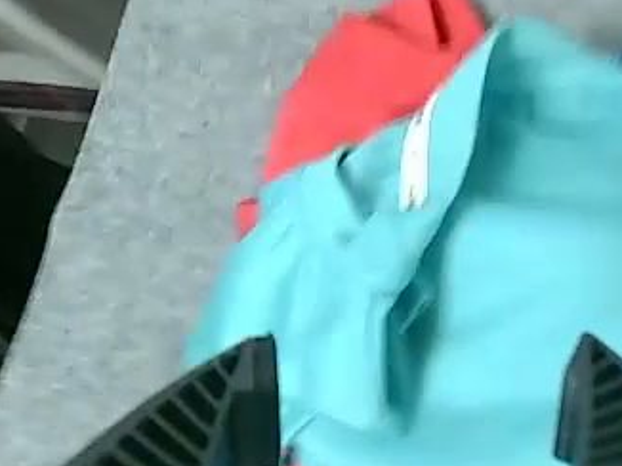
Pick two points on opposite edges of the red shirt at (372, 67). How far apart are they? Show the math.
Physical span: about 10.0 cm
Edge pixels: (275, 122), (475, 10)
Span in pixels = sqrt((475 - 275)^2 + (122 - 10)^2) = 229 px
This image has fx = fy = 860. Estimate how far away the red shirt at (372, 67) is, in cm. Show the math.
Depth = focal length * physical span / span in pixels = 860 * 10.0 / 229 = 37.6 cm
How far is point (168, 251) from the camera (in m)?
0.423
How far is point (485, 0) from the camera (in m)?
0.382
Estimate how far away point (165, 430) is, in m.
0.106
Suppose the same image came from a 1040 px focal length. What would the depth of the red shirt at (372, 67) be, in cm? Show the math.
Depth = focal length * physical span / span in pixels = 1040 * 10.0 / 229 = 45.4 cm
